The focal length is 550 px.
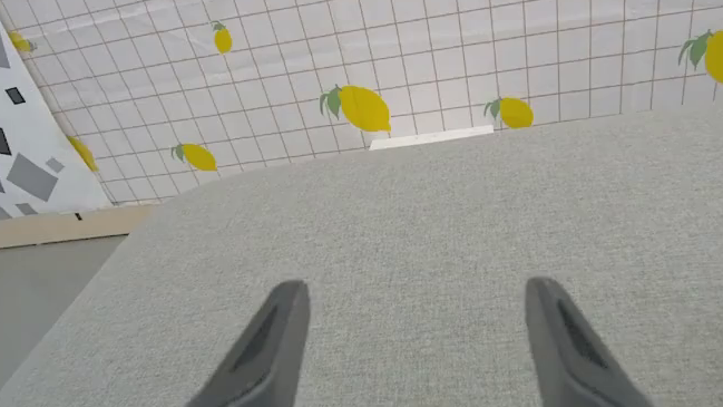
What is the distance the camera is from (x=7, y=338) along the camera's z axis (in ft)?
3.502

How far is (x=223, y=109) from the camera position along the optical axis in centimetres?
103.3

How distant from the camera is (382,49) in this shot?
926 mm

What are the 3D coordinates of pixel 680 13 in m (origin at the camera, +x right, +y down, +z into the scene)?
(0.485, -0.290, 0.821)

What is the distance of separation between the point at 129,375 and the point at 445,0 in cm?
75.2

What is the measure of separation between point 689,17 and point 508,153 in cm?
62.8

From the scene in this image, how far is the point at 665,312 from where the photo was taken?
226 millimetres

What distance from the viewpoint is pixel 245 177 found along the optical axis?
1.603 feet

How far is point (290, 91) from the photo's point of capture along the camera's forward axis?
3.255ft

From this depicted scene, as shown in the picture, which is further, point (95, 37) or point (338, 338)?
point (95, 37)

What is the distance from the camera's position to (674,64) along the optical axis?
86.2 cm

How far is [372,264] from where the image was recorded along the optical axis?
31.3 centimetres

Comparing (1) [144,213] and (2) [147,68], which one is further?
(1) [144,213]

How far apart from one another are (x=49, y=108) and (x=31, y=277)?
399mm

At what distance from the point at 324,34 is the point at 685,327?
807 mm

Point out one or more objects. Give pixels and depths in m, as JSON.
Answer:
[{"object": "grey padded table", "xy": [440, 213], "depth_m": 0.341}, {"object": "lemon-print screen", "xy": [407, 23], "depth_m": 0.898}]

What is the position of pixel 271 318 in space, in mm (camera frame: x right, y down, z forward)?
(-16, 20, 95)

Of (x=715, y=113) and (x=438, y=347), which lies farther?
(x=715, y=113)
